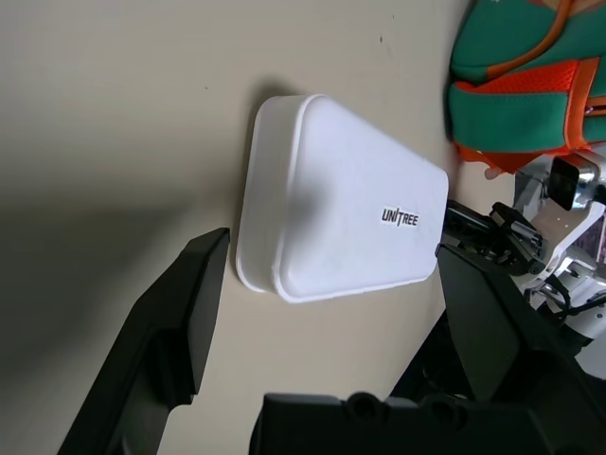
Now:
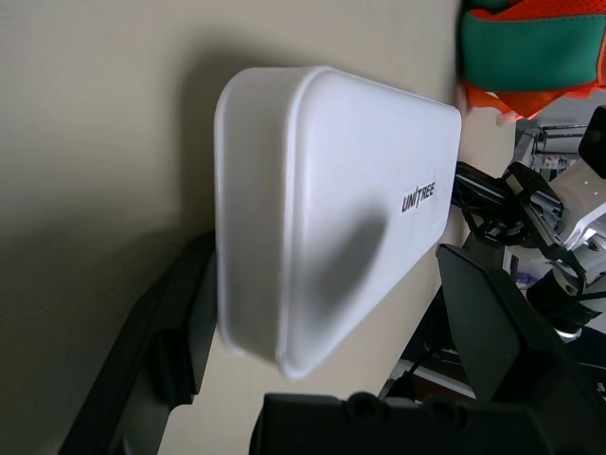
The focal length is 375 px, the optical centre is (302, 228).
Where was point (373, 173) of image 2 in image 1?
[358, 198]
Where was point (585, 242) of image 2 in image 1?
[566, 269]
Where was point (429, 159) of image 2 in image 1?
[409, 191]
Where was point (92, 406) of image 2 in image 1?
on the gripper
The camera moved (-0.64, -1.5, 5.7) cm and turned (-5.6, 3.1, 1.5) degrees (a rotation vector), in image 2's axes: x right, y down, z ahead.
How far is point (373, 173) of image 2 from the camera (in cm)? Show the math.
Same point in image 1: (358, 198)
Lens distortion: small
With the camera's turn undone = (358, 198) rotated by (5.6, -3.1, -1.5) degrees = (337, 160)
Parallax in x = 337 − 373 = -36 px
Pixels from centre = 337 − 302 = 35 px
Depth = (focal length × move right − pixels from centre × move ahead) ÷ parallax = (375 × (-0.64) − 35 × 5.7) ÷ (-36) = (-240 − 199.5) ÷ (-36) = -439.5 ÷ (-36) = 12.2 cm
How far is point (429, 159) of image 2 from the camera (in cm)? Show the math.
Same point in image 1: (409, 191)
Lens distortion: small
With the camera's turn undone = (409, 191) rotated by (5.6, -3.1, -1.5) degrees = (387, 152)
Parallax in x = 387 − 429 = -42 px
Pixels from centre = 387 − 302 = 85 px
Depth = (focal length × move right − pixels from centre × move ahead) ÷ parallax = (375 × (-0.64) − 85 × 5.7) ÷ (-42) = (-240 − 484.5) ÷ (-42) = -724.5 ÷ (-42) = 17.2 cm
